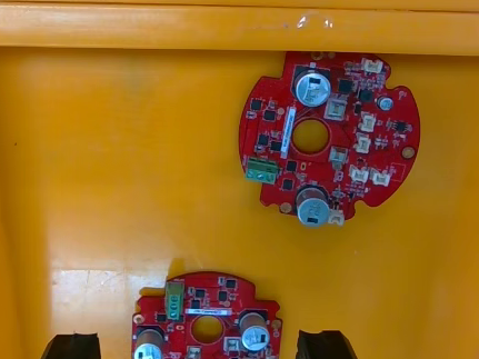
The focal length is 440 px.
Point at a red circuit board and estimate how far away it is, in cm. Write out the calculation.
Pixel: (229, 300)
Edges: (132, 338), (280, 338)
Size in the image = 280 − 132 = 148 px
Physical size ≈ 9.2 cm
Depth = focal length × physical size / size in the image = 440 × 9.2 / 148 = 27.4 cm
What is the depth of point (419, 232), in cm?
25.6
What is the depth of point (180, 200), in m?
0.248
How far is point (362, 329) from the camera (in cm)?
27.9
